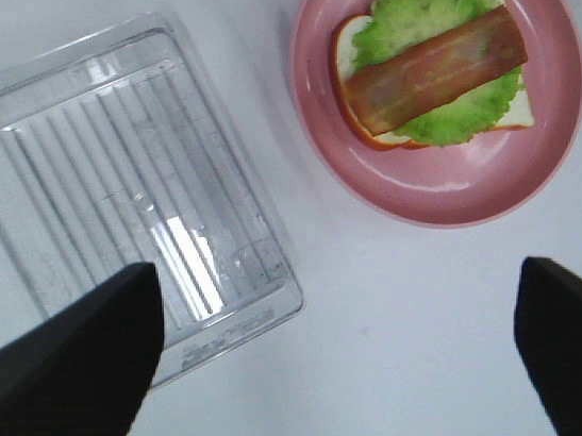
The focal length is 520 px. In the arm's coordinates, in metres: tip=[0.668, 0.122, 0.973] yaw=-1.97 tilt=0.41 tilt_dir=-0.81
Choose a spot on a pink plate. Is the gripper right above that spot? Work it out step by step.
Pink plate: pixel (464, 184)
Spot straight below the gripper: (270, 206)
Error right in the image ~ 0.138 m
Error up in the image ~ 0.018 m
Image right, in the arm's axes = (cos(yaw), sin(yaw)) = (cos(-1.97), sin(-1.97)) = (-0.389, -0.921)
Image up, in the arm's axes = (-sin(yaw), cos(yaw)) = (0.921, -0.389)
Move = error right * image right + error up * image up = 0.138 * (-0.389, -0.921) + 0.018 * (0.921, -0.389) = (-0.037, -0.134) m
Target = tip + move = (0.668, 0.122) + (-0.037, -0.134) = (0.631, -0.012) m
Distance to move = sqrt((-0.037)**2 + (-0.134)**2) = 0.139 m
Lined up (within 0.02 m)? 0.139 >= 0.02, so no
